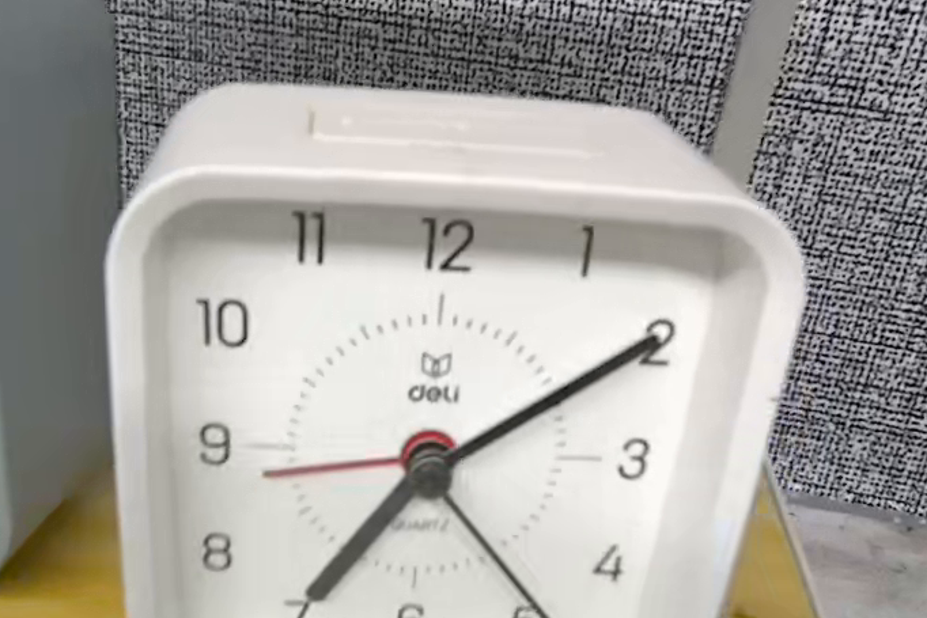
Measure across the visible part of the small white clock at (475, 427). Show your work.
Real size ≈ 8.3 cm
Opposite edges: (115, 415), (766, 437)
Size in pixels = √((766 − 115)² + (437 − 415)²) = 651 px
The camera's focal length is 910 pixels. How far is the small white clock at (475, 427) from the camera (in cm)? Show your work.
Depth = focal length × real size / size in pixels = 910 × 8.3 / 651 = 11.6 cm
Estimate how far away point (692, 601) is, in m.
0.124
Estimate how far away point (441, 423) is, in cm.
12.1
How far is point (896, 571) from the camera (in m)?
0.436
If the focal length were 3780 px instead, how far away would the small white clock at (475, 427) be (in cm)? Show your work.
Depth = focal length × real size / size in pixels = 3780 × 8.3 / 651 = 48.2 cm
